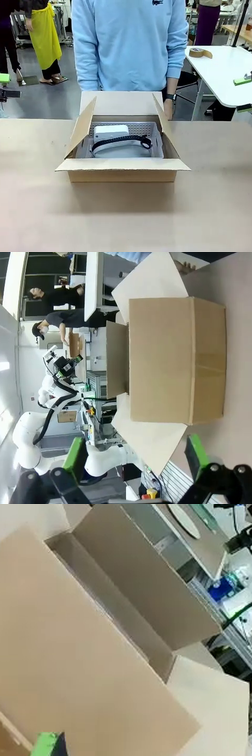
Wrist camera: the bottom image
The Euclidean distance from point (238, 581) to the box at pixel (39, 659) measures 173.8 cm.
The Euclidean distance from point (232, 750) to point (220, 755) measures 2.2 cm.
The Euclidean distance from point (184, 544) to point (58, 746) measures 184.7 cm.
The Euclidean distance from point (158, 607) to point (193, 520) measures 171.7 cm.
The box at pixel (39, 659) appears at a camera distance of 38.0 cm.
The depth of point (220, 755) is 47.4 cm.
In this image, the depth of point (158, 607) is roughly 65.2 cm.
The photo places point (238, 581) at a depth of 199.1 cm.
